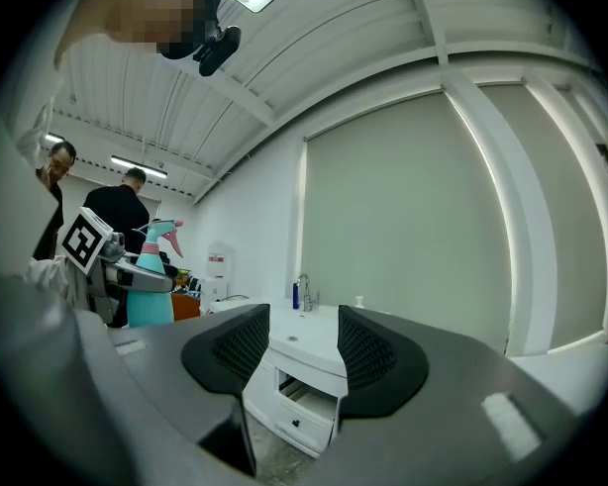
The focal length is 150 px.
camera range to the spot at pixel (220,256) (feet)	6
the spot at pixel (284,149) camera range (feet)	5
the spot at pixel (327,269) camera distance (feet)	4
